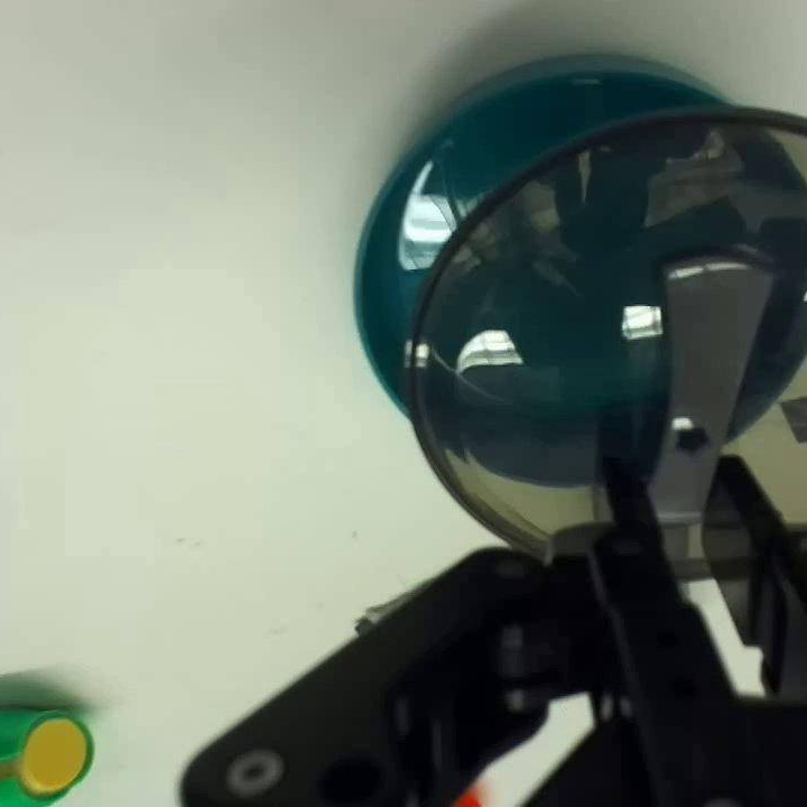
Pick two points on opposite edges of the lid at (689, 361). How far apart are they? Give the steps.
Real size ~ 7.4 cm
Edge pixels: (670, 115), (701, 513)
Size in pixels = sqrt((701 - 670)**2 + (513 - 115)**2) = 399 px
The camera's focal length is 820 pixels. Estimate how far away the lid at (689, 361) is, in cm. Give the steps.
Depth = focal length * real size / size in pixels = 820 * 7.4 / 399 = 15.2 cm
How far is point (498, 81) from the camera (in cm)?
18.9
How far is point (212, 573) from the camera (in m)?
0.302
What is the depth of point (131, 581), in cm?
30.4
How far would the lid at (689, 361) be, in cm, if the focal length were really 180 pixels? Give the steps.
Depth = focal length * real size / size in pixels = 180 * 7.4 / 399 = 3.3 cm
